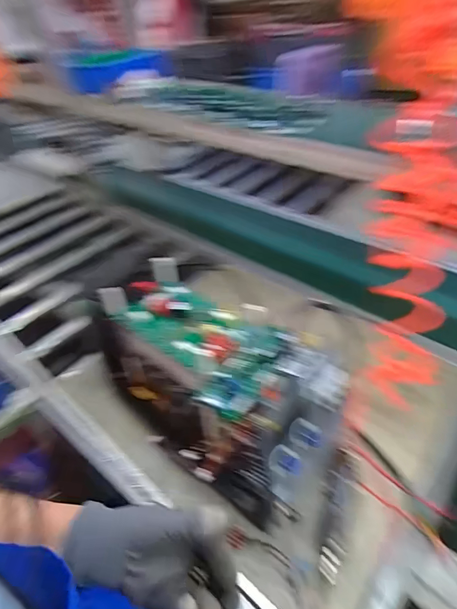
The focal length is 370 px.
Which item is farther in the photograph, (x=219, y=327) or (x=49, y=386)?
(x=49, y=386)

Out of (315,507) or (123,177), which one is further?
(123,177)

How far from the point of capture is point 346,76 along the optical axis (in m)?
1.71

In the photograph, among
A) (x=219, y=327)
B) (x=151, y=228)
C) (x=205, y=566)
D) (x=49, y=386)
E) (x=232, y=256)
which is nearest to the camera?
(x=205, y=566)

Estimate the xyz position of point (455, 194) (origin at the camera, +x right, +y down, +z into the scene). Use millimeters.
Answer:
(408, -197, 663)

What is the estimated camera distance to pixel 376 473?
0.66 metres

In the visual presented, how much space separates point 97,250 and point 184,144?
92.1 centimetres

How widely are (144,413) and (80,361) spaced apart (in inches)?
9.96

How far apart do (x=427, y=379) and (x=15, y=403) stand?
2.710 feet

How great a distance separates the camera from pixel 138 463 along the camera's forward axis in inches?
27.95

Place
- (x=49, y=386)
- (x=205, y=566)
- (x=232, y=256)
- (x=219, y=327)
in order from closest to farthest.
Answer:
(x=205, y=566) → (x=219, y=327) → (x=49, y=386) → (x=232, y=256)

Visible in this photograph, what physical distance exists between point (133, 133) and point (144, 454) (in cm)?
170.3

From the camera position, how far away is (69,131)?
2.14 m

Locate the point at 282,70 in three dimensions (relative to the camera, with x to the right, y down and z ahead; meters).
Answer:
(0.285, -1.227, 1.928)

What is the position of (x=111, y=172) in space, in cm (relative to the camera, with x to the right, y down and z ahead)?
(-56.2, -63.3, 177.1)

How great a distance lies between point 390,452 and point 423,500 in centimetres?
8.6

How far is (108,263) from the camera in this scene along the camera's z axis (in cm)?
132.0

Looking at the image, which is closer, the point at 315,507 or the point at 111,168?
the point at 315,507

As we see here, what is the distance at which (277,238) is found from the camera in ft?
4.22

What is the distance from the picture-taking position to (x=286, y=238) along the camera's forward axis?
1273 mm

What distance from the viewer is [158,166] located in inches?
73.30

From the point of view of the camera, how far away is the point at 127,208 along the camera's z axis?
4.934 ft

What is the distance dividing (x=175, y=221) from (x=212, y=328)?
2.911 feet
